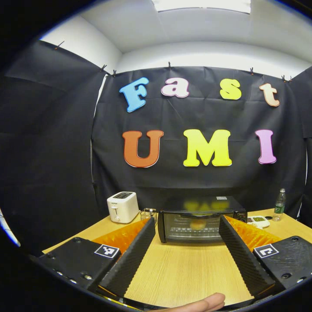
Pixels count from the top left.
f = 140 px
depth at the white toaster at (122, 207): 67.2 centimeters
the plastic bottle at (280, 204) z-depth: 45.0 centimeters
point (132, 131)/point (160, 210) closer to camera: point (160, 210)
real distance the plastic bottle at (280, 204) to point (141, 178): 90.7 centimeters
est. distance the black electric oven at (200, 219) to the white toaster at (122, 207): 41.0 centimeters
